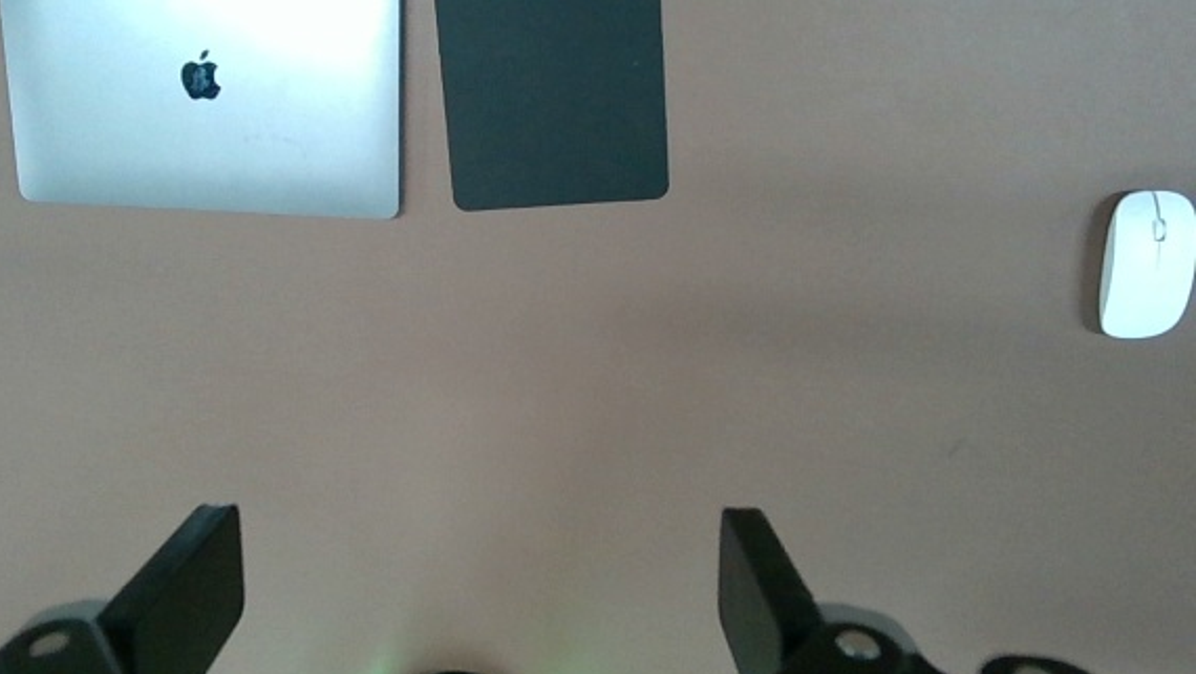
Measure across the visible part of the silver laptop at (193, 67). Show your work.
True size ≈ 30.3 cm
Edges: (8, 63), (398, 73)
Size in the image = √((398 − 8)² + (73 − 63)²) = 390 px
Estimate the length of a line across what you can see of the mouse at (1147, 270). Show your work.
True size ≈ 11.2 cm
Edges: (1147, 190), (1147, 337)
Size in the image = 337 − 190 = 147 px
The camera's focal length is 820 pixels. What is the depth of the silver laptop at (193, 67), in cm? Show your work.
Depth = focal length × true size ÷ size in the image = 820 × 30.3 ÷ 390 = 63.7 cm
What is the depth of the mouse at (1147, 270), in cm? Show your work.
Depth = focal length × true size ÷ size in the image = 820 × 11.2 ÷ 147 = 62.5 cm
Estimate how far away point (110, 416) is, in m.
0.68
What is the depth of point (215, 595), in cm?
14.0
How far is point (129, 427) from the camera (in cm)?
68.1
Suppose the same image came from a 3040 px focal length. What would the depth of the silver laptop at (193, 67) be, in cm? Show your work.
Depth = focal length × true size ÷ size in the image = 3040 × 30.3 ÷ 390 = 236.2 cm
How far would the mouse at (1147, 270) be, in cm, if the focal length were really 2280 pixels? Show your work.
Depth = focal length × true size ÷ size in the image = 2280 × 11.2 ÷ 147 = 173.7 cm
